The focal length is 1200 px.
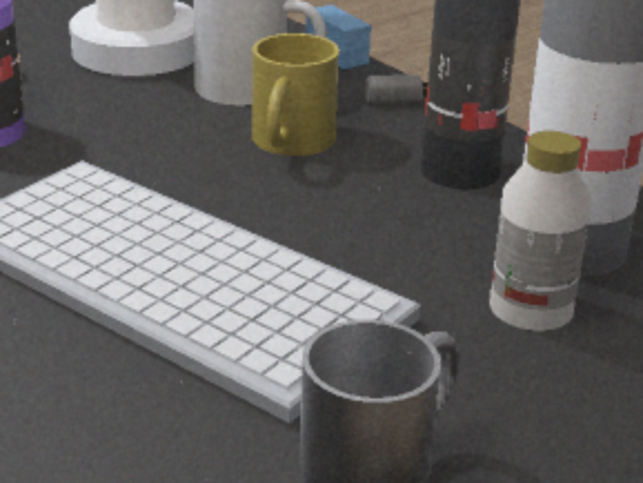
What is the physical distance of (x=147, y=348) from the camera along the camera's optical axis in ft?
2.324

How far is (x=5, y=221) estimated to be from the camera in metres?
0.802

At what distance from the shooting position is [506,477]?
2.057 ft

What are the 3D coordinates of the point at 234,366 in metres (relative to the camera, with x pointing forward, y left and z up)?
(0.677, 0.049, -0.071)

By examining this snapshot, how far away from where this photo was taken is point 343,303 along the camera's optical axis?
0.730 metres

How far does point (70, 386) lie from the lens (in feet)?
2.227

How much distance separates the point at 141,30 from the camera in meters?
1.061

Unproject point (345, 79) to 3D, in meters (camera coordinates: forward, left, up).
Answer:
(1.070, -0.021, 0.145)

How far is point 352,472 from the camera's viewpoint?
568 mm

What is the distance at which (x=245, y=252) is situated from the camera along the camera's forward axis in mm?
780

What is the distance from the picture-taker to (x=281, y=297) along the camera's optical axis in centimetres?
73.4

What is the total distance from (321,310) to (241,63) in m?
0.339

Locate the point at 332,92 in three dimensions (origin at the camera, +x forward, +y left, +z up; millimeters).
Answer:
(928, -8, 115)
